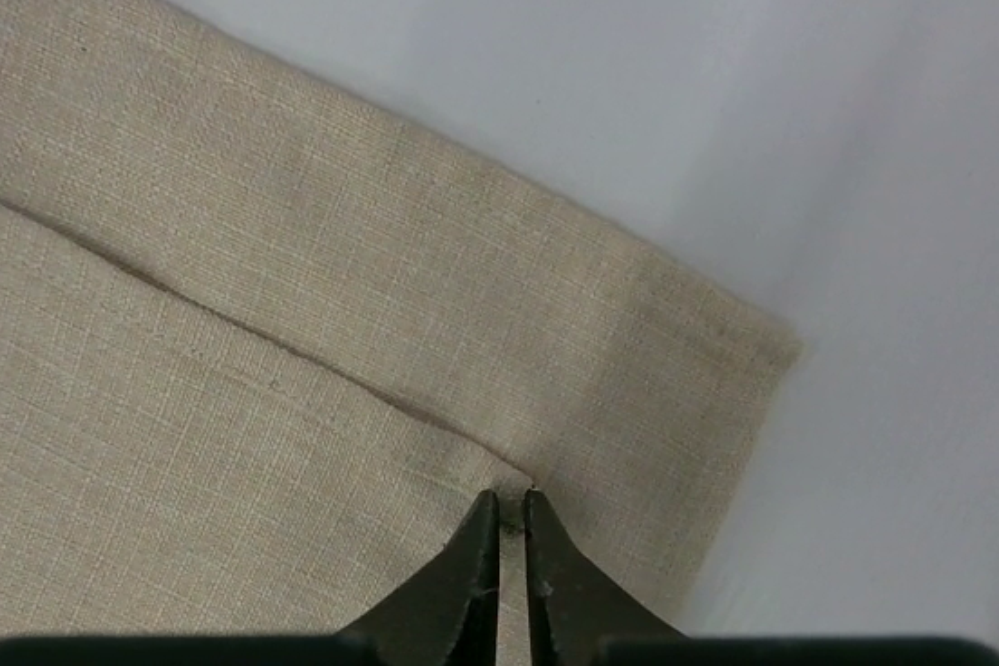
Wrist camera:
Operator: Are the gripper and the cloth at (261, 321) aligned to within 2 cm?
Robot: nope
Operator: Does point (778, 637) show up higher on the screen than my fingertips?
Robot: Nope.
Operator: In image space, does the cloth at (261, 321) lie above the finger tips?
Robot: Yep.
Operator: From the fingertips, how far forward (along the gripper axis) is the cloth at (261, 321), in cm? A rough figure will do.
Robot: Estimated 3 cm.
